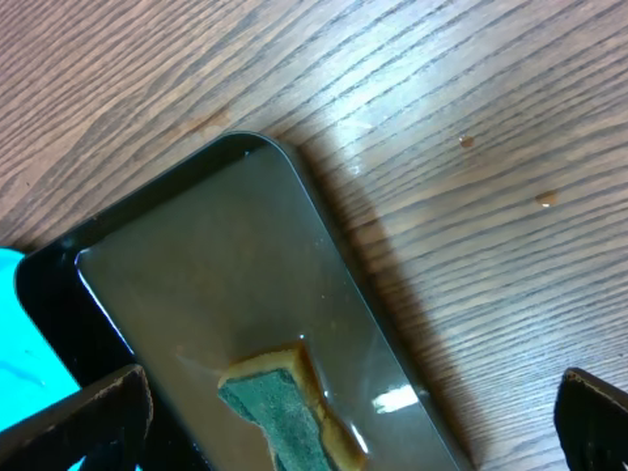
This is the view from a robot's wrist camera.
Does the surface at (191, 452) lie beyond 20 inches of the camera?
no
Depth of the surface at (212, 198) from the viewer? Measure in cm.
roughly 24.6 centimetres
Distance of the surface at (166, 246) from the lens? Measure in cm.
roughly 26.4 centimetres
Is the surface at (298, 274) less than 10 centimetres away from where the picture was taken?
no
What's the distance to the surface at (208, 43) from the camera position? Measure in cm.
roughly 22.3 centimetres
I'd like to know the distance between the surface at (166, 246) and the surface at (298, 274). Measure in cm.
roughly 8.3 centimetres
